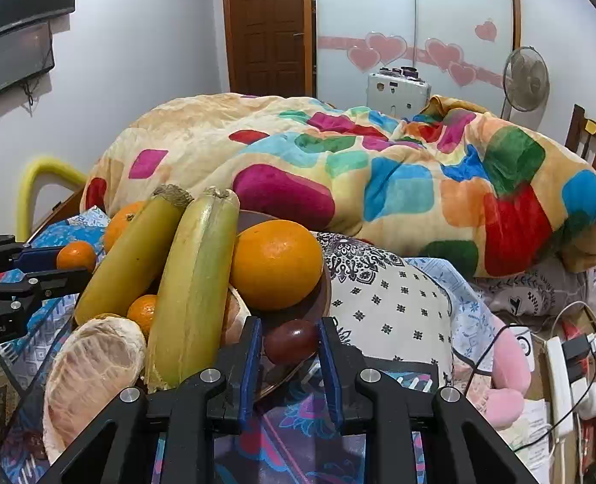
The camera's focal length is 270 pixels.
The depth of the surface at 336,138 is 57.2 centimetres.
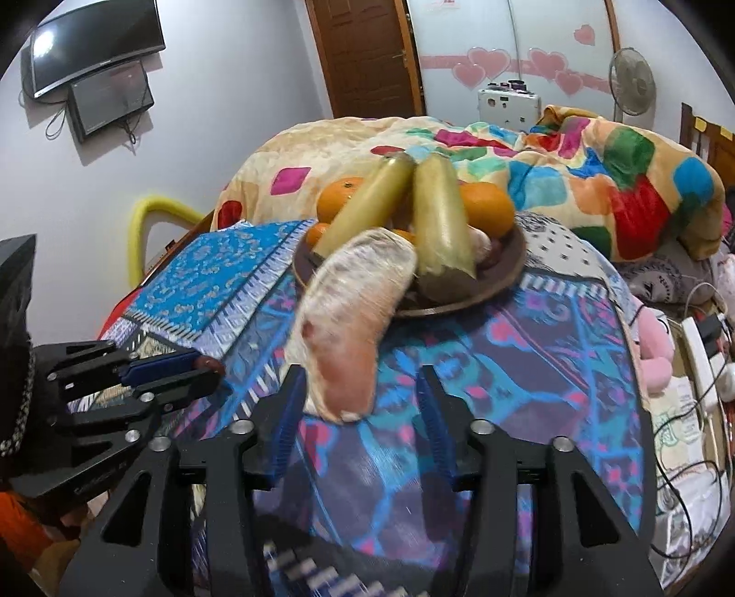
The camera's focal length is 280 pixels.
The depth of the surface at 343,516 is 10.1 centimetres.
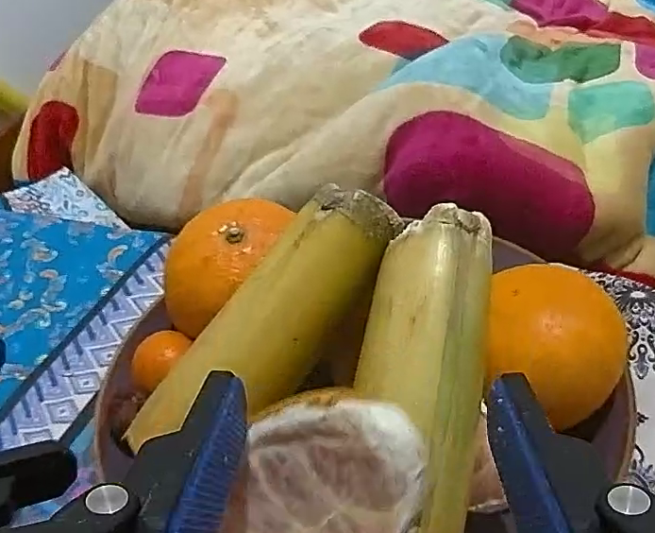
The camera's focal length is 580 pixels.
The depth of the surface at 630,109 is 42.3 centimetres.
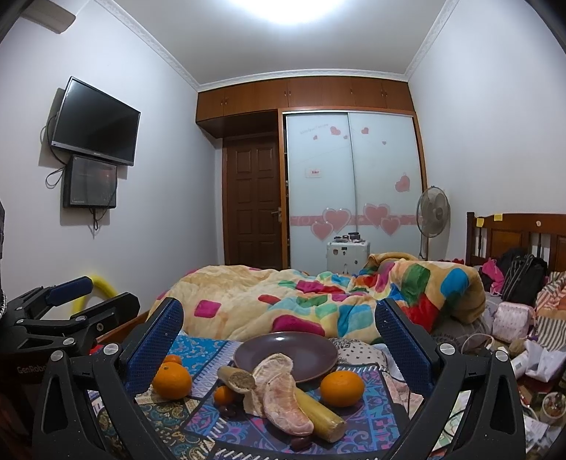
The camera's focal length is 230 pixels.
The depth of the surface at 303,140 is 228.5 centimetres.
